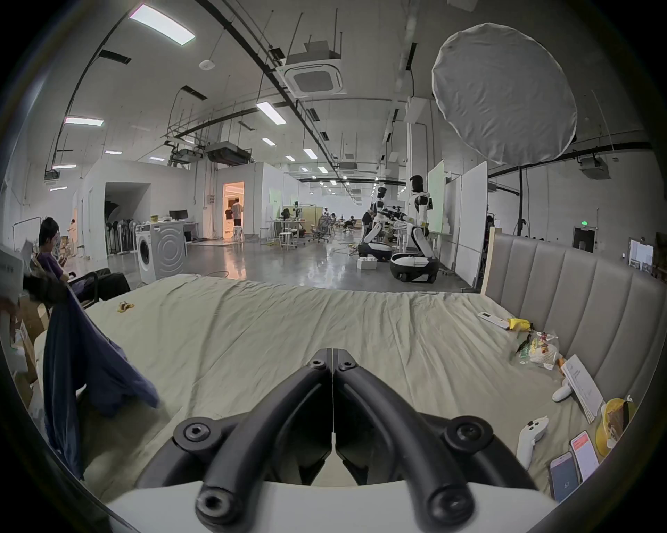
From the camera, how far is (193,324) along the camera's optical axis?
55.4 cm

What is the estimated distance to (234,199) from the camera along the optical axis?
22.528 feet

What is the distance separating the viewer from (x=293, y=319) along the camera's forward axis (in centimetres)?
67.4

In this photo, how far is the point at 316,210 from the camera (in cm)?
682.2

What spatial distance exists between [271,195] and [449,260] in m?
6.32

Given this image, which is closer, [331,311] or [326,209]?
[331,311]

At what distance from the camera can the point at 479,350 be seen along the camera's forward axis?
1.514 feet

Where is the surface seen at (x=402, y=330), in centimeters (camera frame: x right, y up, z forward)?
(22.9, -21.3, 61.6)

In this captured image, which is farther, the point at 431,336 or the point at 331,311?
the point at 331,311

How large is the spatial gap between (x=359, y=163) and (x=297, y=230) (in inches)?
148.53

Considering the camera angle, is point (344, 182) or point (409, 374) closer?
point (409, 374)

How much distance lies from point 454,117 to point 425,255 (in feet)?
7.27

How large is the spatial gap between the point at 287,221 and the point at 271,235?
1166mm

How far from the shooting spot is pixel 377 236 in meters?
4.47

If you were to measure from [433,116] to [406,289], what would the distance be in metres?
5.95

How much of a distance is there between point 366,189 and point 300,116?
3.57m

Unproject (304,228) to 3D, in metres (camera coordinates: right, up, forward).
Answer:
(-1.045, 1.350, 6.804)

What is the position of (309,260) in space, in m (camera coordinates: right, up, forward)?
(-0.510, 0.128, 4.138)

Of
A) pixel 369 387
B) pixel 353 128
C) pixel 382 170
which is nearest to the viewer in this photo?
pixel 369 387

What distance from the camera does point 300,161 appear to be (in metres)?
7.25

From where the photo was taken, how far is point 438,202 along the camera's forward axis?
11.057ft

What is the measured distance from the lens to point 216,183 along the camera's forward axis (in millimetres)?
6531

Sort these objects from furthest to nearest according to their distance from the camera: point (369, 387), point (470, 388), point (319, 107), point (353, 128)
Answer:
point (353, 128) > point (319, 107) > point (470, 388) > point (369, 387)
